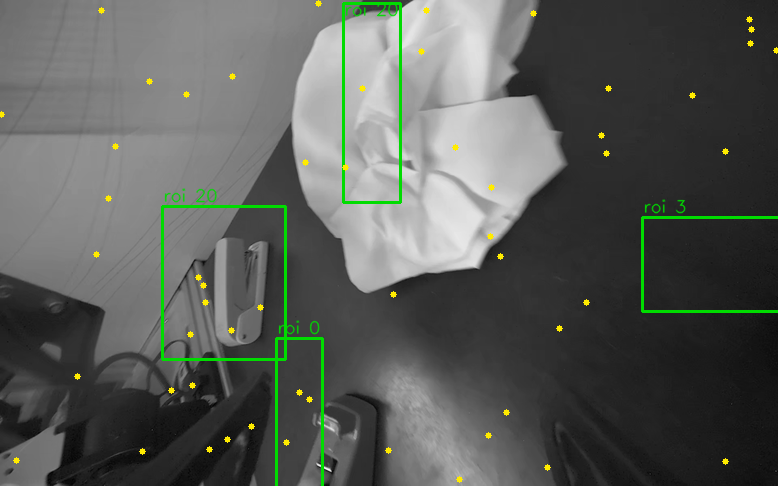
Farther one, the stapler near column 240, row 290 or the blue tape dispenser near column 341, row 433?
The stapler.
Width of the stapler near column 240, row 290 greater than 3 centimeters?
Yep.
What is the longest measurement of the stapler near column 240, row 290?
16.4 centimeters.
